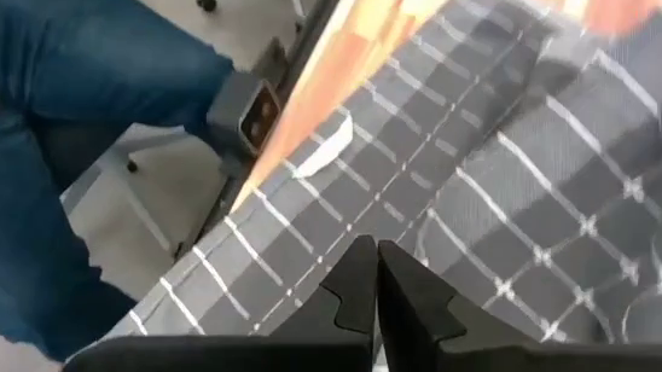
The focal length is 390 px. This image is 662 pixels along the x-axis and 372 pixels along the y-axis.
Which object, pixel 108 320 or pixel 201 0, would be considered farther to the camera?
pixel 201 0

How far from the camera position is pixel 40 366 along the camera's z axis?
3.447 feet

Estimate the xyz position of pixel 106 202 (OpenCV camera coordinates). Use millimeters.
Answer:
(-671, 49, 1175)

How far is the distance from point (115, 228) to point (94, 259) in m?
0.100

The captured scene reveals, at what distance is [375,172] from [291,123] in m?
0.078

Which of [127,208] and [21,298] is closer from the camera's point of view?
[21,298]

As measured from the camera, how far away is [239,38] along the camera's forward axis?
1.358 metres

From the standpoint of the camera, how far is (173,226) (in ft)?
3.730

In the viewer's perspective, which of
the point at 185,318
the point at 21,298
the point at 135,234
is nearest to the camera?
the point at 185,318

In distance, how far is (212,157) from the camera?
1.196 metres

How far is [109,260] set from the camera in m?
1.126

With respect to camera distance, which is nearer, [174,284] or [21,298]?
[174,284]

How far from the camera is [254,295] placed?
0.274 metres

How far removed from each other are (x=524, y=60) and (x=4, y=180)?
2.340ft

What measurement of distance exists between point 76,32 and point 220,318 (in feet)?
1.835

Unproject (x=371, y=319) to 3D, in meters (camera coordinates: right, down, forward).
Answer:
(0.007, 0.022, 0.063)

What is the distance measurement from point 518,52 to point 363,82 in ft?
0.431

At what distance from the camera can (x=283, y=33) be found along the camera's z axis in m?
1.348

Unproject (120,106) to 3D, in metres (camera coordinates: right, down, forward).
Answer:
(-0.356, -0.134, 0.662)

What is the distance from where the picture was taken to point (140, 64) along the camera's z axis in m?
0.625

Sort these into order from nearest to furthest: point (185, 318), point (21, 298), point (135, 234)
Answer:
point (185, 318) → point (21, 298) → point (135, 234)

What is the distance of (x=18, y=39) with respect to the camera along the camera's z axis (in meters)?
0.582
